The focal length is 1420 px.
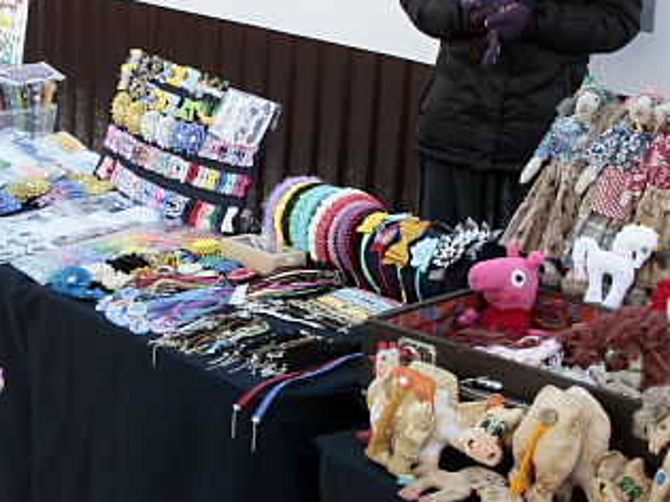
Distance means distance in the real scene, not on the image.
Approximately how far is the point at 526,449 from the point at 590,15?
5.61 feet

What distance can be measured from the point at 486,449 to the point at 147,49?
387cm

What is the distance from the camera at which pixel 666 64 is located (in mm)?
3965

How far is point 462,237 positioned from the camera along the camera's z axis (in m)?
2.93

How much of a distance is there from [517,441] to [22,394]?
53.4 inches

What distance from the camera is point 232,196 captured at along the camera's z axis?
341 cm

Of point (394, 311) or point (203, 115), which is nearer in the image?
point (394, 311)

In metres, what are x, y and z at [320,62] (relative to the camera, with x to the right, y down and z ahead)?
(-0.06, -0.66, 5.07)

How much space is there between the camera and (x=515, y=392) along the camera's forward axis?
2.32 metres

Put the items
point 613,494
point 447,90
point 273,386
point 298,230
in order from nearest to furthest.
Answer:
point 613,494, point 273,386, point 298,230, point 447,90

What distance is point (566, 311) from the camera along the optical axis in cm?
271

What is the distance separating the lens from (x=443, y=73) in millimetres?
3901

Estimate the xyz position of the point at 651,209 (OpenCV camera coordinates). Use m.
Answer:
(0.57, -0.08, 2.75)

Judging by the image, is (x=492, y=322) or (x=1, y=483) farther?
(x=1, y=483)

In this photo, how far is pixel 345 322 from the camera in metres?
2.86

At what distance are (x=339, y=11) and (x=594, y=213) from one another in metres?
2.26

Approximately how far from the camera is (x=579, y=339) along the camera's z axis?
94.4 inches

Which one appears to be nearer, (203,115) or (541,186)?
(541,186)

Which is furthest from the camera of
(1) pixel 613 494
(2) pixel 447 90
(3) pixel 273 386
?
(2) pixel 447 90

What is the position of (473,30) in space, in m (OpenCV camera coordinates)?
(0.35, -0.57, 3.77)

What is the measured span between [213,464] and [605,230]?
855 millimetres

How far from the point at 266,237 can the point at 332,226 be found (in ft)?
0.72

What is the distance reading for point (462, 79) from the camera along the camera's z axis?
151 inches
